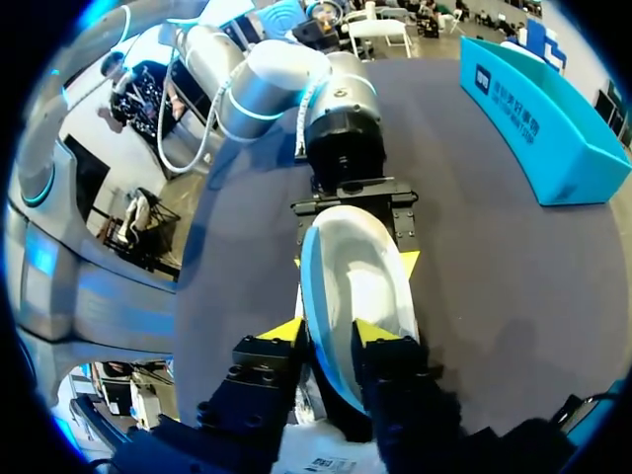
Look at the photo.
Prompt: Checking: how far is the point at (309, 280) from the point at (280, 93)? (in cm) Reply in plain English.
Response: About 24.8 cm apart.

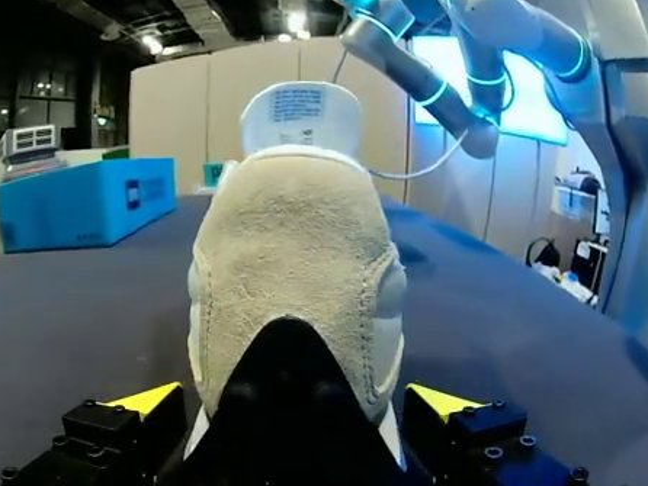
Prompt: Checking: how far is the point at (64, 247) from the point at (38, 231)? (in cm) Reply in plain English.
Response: About 7.3 cm apart.

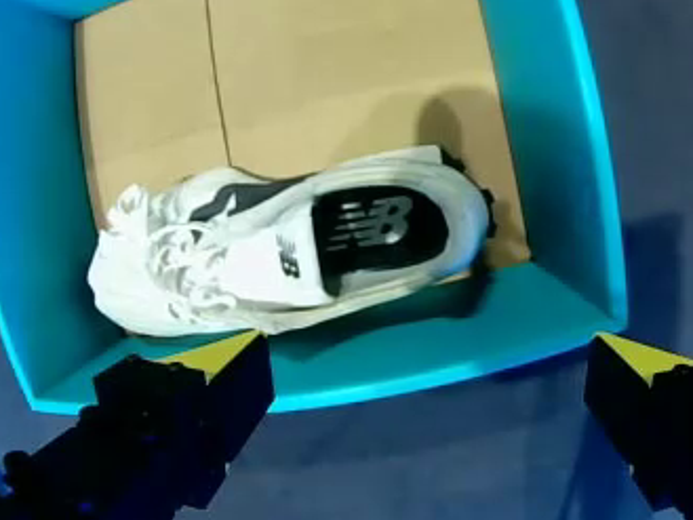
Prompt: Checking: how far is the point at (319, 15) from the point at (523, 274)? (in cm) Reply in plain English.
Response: About 24.4 cm apart.

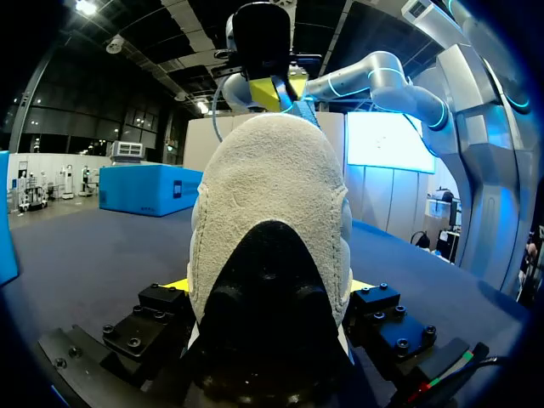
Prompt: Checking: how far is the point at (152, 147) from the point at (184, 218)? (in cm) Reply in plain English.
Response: About 648.1 cm apart.

